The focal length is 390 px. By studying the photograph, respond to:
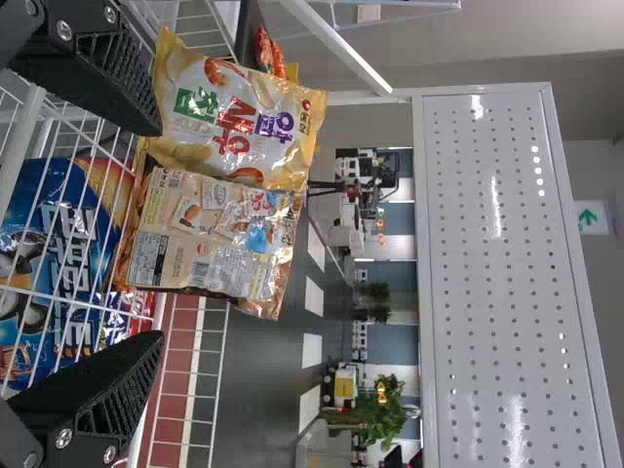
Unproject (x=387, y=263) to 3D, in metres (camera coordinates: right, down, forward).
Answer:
(1.483, 0.670, 8.030)

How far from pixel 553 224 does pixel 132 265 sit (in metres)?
0.50

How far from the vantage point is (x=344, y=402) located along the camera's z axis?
6.79 metres

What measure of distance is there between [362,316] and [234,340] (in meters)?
4.96

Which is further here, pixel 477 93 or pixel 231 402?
pixel 231 402

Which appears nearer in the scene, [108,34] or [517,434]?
[108,34]

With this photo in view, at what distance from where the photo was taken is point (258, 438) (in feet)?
12.17

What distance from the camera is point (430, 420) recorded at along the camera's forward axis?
0.42m

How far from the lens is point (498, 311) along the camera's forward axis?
44.9 centimetres

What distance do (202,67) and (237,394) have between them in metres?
3.26

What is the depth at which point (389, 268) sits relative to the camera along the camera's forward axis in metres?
8.00

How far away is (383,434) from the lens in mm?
6504

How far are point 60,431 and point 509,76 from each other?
2219 mm

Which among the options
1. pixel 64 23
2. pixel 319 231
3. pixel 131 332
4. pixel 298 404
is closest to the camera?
pixel 64 23

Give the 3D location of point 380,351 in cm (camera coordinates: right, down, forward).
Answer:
(127.0, 237.2, 758.1)

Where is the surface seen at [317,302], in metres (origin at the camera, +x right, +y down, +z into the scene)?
(0.017, 1.207, 6.527)

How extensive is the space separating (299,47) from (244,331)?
95.57 inches

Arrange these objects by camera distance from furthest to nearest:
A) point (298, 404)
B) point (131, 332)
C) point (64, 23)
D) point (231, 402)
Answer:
point (298, 404)
point (231, 402)
point (131, 332)
point (64, 23)

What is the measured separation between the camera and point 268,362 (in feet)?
13.37

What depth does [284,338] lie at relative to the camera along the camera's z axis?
15.167ft

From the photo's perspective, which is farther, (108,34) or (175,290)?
(175,290)

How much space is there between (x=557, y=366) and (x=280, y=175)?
403mm

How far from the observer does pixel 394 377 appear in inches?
288.32
